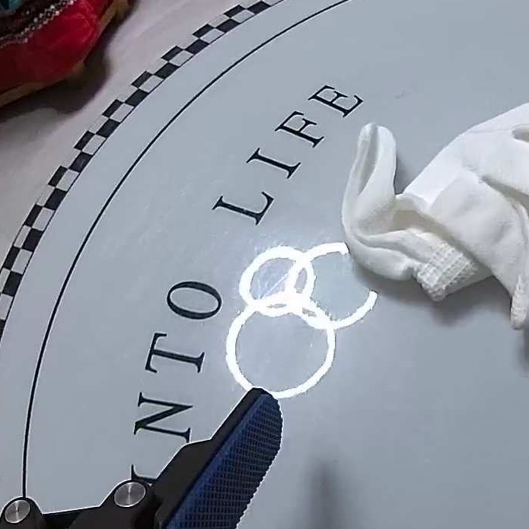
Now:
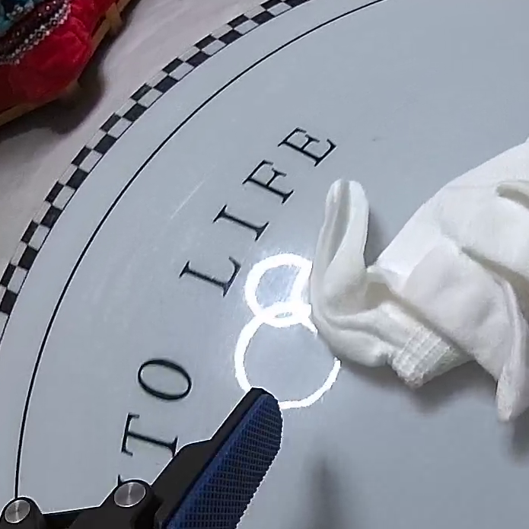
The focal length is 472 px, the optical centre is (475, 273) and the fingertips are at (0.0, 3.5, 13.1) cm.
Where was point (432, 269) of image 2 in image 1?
[454, 195]
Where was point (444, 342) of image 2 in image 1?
[465, 257]
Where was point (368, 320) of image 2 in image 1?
[396, 238]
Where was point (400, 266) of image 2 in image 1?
[426, 194]
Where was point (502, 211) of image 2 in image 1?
[518, 148]
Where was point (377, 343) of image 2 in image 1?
[403, 259]
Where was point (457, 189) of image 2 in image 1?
[476, 132]
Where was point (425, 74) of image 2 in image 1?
[443, 44]
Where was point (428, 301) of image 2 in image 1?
[451, 220]
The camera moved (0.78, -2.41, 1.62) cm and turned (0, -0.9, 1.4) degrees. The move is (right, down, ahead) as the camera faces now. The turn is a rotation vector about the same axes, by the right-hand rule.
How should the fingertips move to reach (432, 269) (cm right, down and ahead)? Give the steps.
Same point in image 1: (454, 195)
Lens distortion: small
Without the rotation = (454, 195) rotated by (0, 0.9, -1.4) degrees = (460, 195)
Disparity in y = 195 - 269 = -74 px
Pixels from centre = 195 - 273 = -78 px
Depth = (focal length * move down - pixels from centre * move ahead) / disparity = (472 * (-2.41) - (-78) * 1.62) / (-74) = (-1137.52 - (-126.36)) / (-74) = -1011.16 / (-74) = 13.7 cm
Right of the camera = (x - centre x) * depth / focal length = (432 - 475) * 13.7 / 472 = -1.2 cm
Down from the camera = (y - centre y) * depth / focal length = (269 - 273) * 13.7 / 472 = -0.1 cm
From the fingertips = (right, down, depth) - fingertips = (-1.2, -0.1, 13.7) - (0.0, 3.5, 13.1) = (-1.2, -3.6, 0.6) cm
Is that point where the fingertips would close? no
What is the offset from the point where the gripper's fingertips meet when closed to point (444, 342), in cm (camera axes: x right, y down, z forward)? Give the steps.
Same point in image 1: (465, 257)
Lens distortion: small
Without the rotation = (465, 257) rotated by (0, 0.9, -1.4) degrees = (472, 257)
Disparity in y = 257 - 342 = -85 px
Pixels from centre = 257 - 273 = -16 px
Depth = (focal length * move down - pixels from centre * move ahead) / disparity = (472 * (-2.41) - (-16) * 1.62) / (-85) = (-1137.52 - (-25.92)) / (-85) = -1111.6 / (-85) = 13.1 cm
Right of the camera = (x - centre x) * depth / focal length = (444 - 475) * 13.1 / 472 = -0.9 cm
Down from the camera = (y - centre y) * depth / focal length = (342 - 273) * 13.1 / 472 = 1.9 cm
From the fingertips = (right, down, depth) - fingertips = (-0.9, 1.9, 13.1) - (0.0, 3.5, 13.1) = (-0.9, -1.6, 0.0) cm
Is that point where the fingertips would close? maybe
